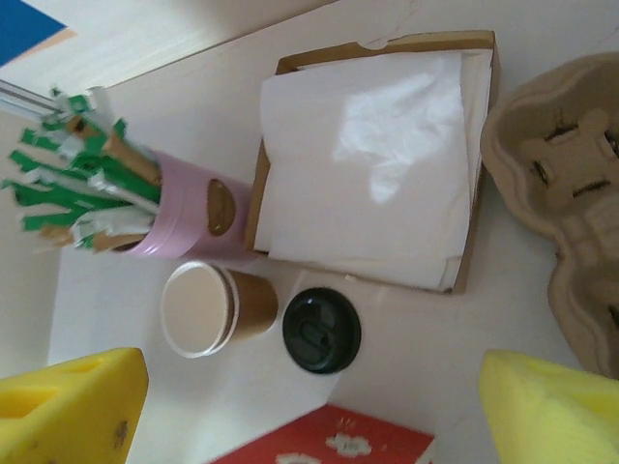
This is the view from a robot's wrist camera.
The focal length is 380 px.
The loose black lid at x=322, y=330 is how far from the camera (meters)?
0.374
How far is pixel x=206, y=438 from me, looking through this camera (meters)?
0.458
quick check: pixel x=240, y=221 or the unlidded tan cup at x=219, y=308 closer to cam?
unlidded tan cup at x=219, y=308
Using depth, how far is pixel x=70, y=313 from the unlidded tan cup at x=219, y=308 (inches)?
18.1
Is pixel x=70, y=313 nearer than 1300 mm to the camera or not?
yes
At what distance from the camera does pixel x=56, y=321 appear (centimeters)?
67.1
